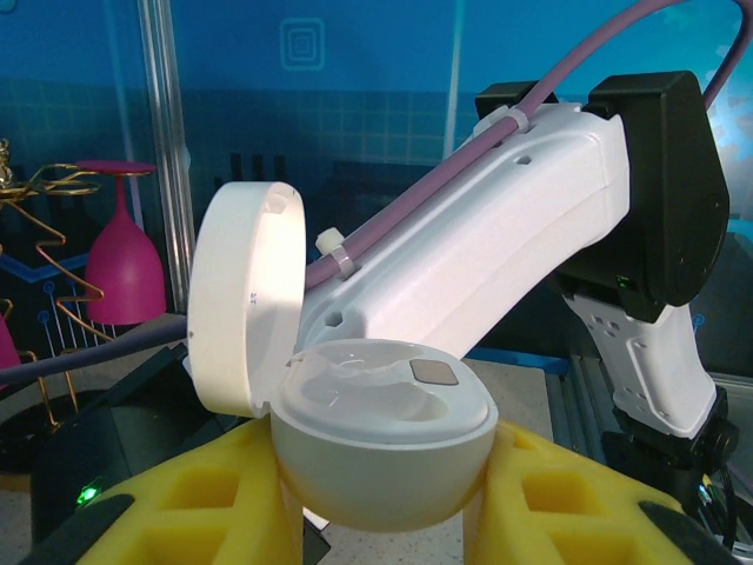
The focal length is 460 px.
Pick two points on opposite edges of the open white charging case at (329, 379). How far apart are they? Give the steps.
True size ≈ 5.8 cm
Endpoints: (197, 244), (458, 510)
Apparent size = √((458 - 197)² + (510 - 244)²) = 373 px
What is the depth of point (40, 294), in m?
0.643
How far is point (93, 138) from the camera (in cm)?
69.6
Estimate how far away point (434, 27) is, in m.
0.664
